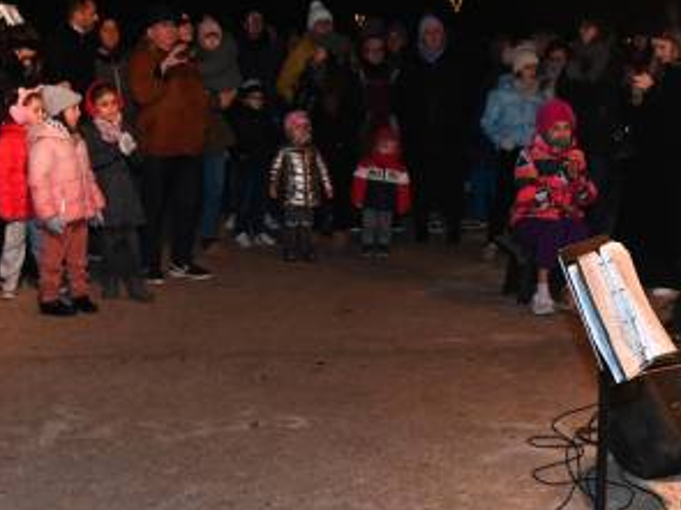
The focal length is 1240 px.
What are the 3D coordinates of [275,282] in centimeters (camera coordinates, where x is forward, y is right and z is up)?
(974, -50, -21)

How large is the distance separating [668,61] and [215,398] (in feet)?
13.7

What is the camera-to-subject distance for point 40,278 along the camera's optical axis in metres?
8.61

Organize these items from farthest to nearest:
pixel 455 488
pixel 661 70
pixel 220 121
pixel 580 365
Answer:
pixel 220 121 → pixel 661 70 → pixel 580 365 → pixel 455 488

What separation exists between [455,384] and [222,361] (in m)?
1.43

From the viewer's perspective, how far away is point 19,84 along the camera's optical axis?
29.5 ft

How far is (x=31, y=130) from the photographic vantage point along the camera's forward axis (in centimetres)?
843

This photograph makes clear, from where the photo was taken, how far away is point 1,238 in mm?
9782

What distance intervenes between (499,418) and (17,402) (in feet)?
8.27

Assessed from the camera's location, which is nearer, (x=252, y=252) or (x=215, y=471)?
(x=215, y=471)

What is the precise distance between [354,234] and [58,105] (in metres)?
4.09

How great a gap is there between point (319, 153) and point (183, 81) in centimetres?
207

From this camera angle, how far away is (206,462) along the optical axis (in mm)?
5795

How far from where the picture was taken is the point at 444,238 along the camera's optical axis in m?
11.8

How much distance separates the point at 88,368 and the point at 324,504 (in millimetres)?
2455

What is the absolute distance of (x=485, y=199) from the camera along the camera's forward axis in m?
12.8

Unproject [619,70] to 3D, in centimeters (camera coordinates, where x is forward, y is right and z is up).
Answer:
(1037, 237, 156)

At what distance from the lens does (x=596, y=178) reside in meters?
10.4

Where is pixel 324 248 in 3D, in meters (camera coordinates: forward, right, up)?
(11.25, -0.14, 0.07)

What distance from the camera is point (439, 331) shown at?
8.24 meters

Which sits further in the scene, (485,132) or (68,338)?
(485,132)

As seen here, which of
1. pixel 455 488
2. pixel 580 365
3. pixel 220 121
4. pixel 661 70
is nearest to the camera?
pixel 455 488
